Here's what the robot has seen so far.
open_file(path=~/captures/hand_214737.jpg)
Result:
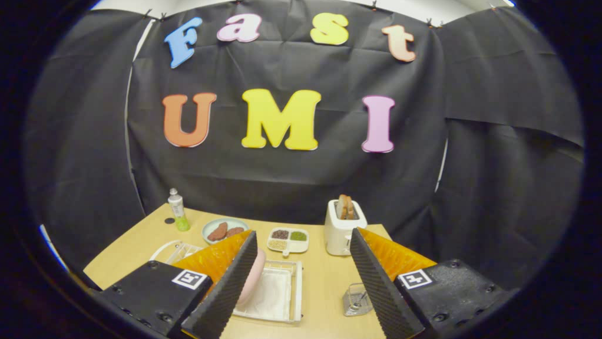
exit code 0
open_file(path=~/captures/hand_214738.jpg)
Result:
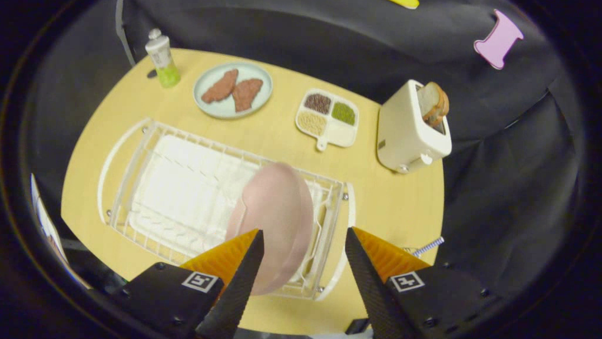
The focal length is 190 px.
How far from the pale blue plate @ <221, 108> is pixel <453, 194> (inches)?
41.9
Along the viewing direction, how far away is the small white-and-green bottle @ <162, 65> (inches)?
12.1
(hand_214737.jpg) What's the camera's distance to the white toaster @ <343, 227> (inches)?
22.5
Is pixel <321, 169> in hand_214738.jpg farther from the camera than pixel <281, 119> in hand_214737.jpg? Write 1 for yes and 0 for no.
0
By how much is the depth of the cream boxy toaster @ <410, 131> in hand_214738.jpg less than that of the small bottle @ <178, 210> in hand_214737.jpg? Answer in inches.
10.3
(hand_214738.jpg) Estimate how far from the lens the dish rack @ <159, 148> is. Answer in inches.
13.2
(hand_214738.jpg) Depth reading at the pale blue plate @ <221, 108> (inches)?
15.9
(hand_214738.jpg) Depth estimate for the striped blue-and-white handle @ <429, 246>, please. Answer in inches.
10.3
